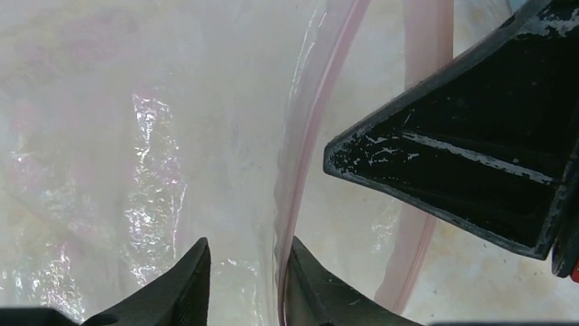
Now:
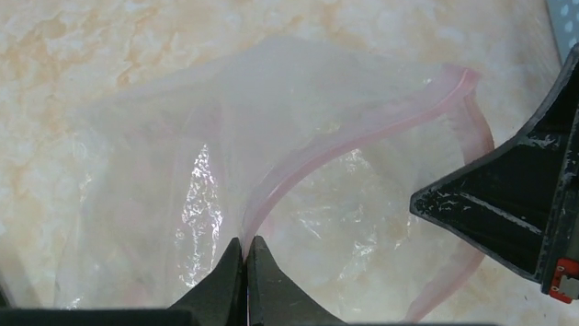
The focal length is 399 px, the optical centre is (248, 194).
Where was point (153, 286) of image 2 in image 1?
[91, 283]
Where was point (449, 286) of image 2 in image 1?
[409, 244]
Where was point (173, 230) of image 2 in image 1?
[105, 218]
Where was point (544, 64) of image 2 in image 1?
out of view
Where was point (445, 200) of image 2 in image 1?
moved
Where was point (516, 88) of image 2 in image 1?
[462, 24]
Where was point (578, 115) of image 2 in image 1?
moved
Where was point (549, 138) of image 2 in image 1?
moved
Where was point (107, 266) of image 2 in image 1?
[35, 267]
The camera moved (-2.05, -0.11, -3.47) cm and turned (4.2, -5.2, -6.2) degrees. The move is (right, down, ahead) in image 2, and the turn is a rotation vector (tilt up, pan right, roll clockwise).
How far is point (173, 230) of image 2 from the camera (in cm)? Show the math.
Same point in image 1: (105, 218)
Lens distortion: small
Without the rotation = (105, 218) rotated by (-4.2, 5.2, 6.2) degrees = (141, 233)
Shift in x = 141 - 173 = -32 px
Pixels from centre = 141 - 248 = -107 px
Depth = (focal length * move right - pixels from centre * move ahead) / shift = (399 * (-2.05) - (-107) * (-3.47)) / (-32) = (-817.95 - 371.29) / (-32) = -1189.24 / (-32) = 37.2 cm
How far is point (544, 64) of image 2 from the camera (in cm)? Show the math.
Same point in image 1: out of view, so can't triangulate
Estimated depth ≈ 34.7 cm
